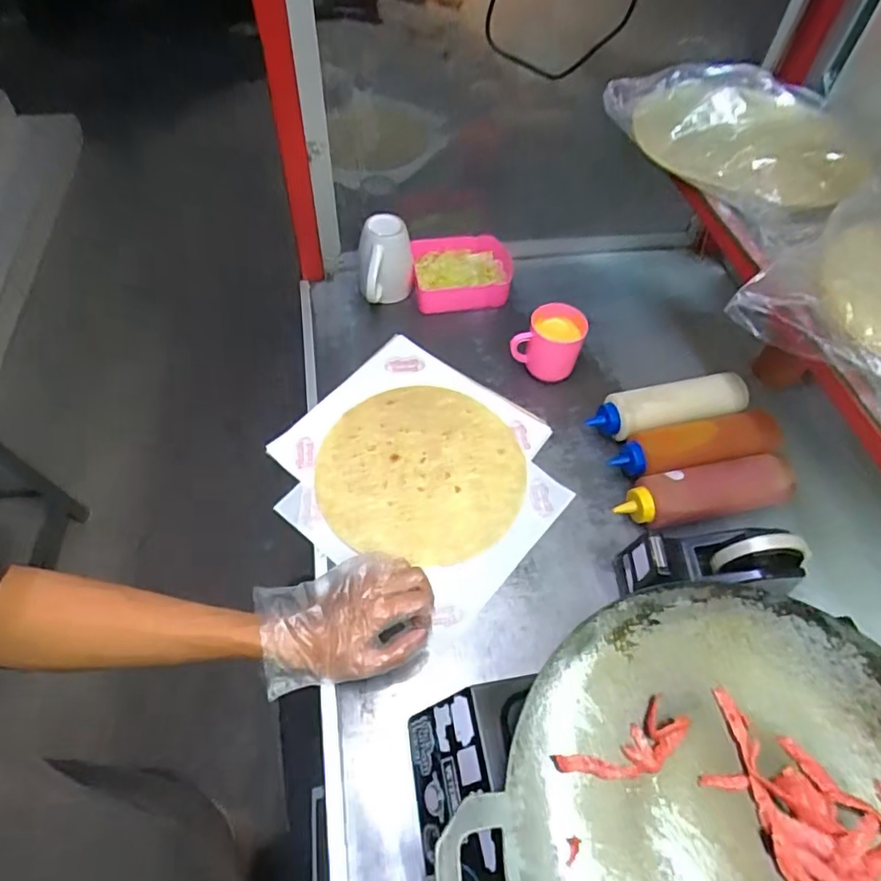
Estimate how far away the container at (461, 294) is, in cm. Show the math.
Endpoints: (414, 273), (512, 273)
Real span ≈ 15.4 cm
Span in pixels = 512 − 414 = 98 px
Focal length ≈ 580 px
Distance = focal length × real span ÷ span in pixels = 580 × 15.4 ÷ 98 = 91.1 cm
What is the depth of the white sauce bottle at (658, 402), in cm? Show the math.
Endpoints: (586, 424), (746, 384)
Real span ≈ 20.9 cm
Span in pixels = √((746 − 586)² + (424 − 384)²) = 165 px
Distance = focal length × real span ÷ span in pixels = 580 × 20.9 ÷ 165 = 73.5 cm
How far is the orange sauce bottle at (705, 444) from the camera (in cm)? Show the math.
Endpoints: (609, 462), (779, 428)
Real span ≈ 21.1 cm
Span in pixels = √((779 − 609)² + (462 − 428)²) = 173 px
Distance = focal length × real span ÷ span in pixels = 580 × 21.1 ÷ 173 = 70.7 cm
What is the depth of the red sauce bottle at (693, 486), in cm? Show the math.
Endpoints: (613, 510), (793, 475)
Real span ≈ 21.2 cm
Span in pixels = √((793 − 613)² + (510 − 475)²) = 183 px
Distance = focal length × real span ÷ span in pixels = 580 × 21.2 ÷ 183 = 67.2 cm
